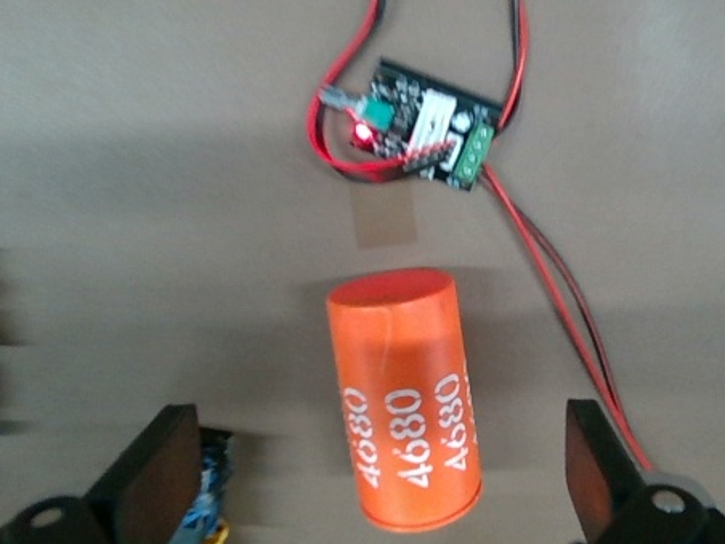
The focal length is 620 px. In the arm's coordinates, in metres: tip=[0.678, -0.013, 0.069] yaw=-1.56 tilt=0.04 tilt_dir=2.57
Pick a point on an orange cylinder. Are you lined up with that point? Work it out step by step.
Orange cylinder: at (396, 334)
Spot straight below the gripper: (396, 357)
Gap right in the image ≈ 0.000 m
Gap up in the image ≈ 0.008 m
Image right, in the arm's axes = (cos(yaw), sin(yaw)) = (cos(-1.56), sin(-1.56)) = (0.011, -1.000)
Image up, in the arm's axes = (-sin(yaw), cos(yaw)) = (1.000, 0.011)
Move = gap right × image right + gap up × image up = 0.000 × (0.011, -1.000) + 0.008 × (1.000, 0.011) = (0.008, 0.000) m
Goal = tip + move = (0.678, -0.013) + (0.008, 0.000) = (0.686, -0.013) m
Length of the move = √(0.008² + 0.000²) = 0.008 m
Lined up (within 0.02 m)? 0.008 < 0.02, so yes
